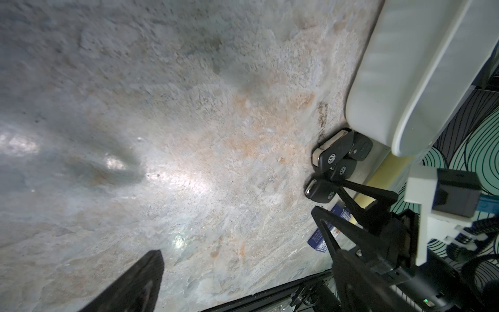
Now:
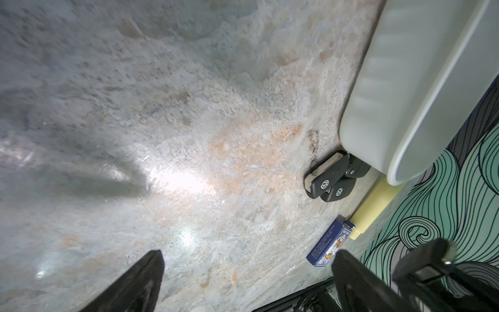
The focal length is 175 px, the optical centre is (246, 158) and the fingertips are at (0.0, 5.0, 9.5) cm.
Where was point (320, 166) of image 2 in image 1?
[327, 141]
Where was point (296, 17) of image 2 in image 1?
out of view
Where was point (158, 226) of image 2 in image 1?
[180, 177]
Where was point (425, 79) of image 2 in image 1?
[429, 46]
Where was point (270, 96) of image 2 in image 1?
[289, 59]
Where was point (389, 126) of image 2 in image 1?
[395, 96]
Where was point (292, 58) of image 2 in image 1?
[310, 24]
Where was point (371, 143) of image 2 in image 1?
[377, 116]
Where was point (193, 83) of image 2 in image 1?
[226, 30]
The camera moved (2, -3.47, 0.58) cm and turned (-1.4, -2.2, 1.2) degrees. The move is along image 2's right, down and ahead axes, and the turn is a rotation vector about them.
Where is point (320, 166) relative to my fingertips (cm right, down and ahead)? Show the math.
Match in image 1: (327, 141)
Lens distortion: small
Corrected for the turn = (327, 141) rotated by (1.4, 2.2, -1.2) degrees = (335, 135)
Shift in y = 135 − 166 = -31 px
Pixels from centre = 135 − 158 = -23 px
Depth = (focal length × move down − pixels from centre × move ahead) ÷ shift = (175 × (-3.47) − (-23) × 0.58) ÷ (-31) = (-607.25 − (-13.34)) ÷ (-31) = -593.91 ÷ (-31) = 19.2 cm
Right of the camera = (x − centre x) × depth ÷ focal length = (320 − 246) × 19.2 ÷ 175 = 8.1 cm
Down from the camera = (y − centre y) × depth ÷ focal length = (166 − 158) × 19.2 ÷ 175 = 0.9 cm
Offset = (right, down, depth) − fingertips = (8.1, 0.9, 19.2) − (0.0, 5.0, 9.5) = (8.1, -4.1, 9.7) cm
If I closed now, would that point be between the fingertips? no
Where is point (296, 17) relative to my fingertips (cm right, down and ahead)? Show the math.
Match in image 1: out of view, so can't triangulate
Depth by eye ≈ 11.3 cm
Right of the camera ≈ 3.3 cm
Down from the camera ≈ -8.5 cm
Offset = (right, down, depth) − fingertips = (3.3, -8.5, 11.3) − (0.0, 5.0, 9.5) = (3.3, -13.5, 1.8) cm
If I closed now, would that point be between the fingertips? no
